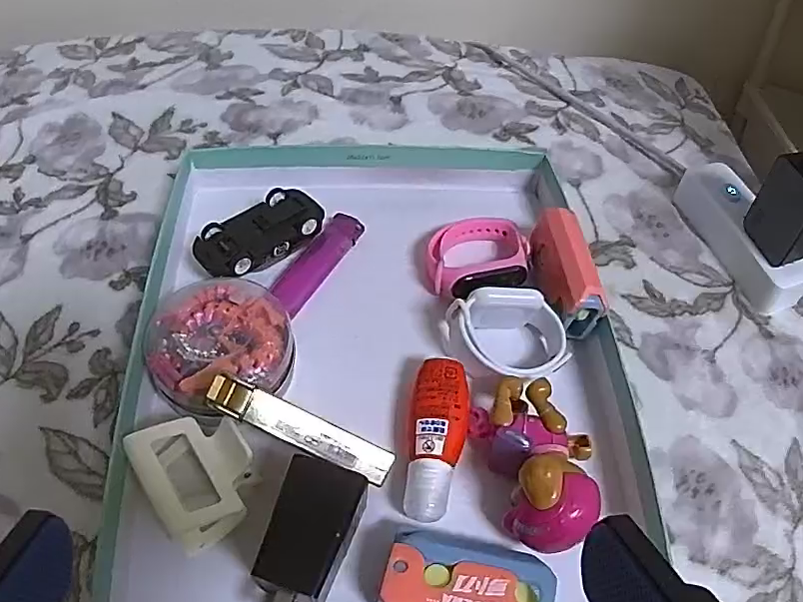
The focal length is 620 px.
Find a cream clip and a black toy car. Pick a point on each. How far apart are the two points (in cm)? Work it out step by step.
Cream clip: at (192, 477), depth ≈ 24.8 cm
Black toy car: at (257, 229), depth ≈ 33.5 cm
Difference in the image plane ≈ 11.9 cm
Depth difference = 33.5 - 24.8 = 8.7 cm
Straight-line distance = sqrt(difference in the image plane^2 + depth difference^2) = sqrt(11.9^2 + 8.7^2) = 14.7 cm
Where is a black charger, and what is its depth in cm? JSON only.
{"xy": [306, 520], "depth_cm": 22.1}
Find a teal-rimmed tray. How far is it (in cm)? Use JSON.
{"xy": [312, 224], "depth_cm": 33.6}
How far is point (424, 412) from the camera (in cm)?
26.9
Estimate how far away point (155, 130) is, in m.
0.44
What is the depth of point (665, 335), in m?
0.32
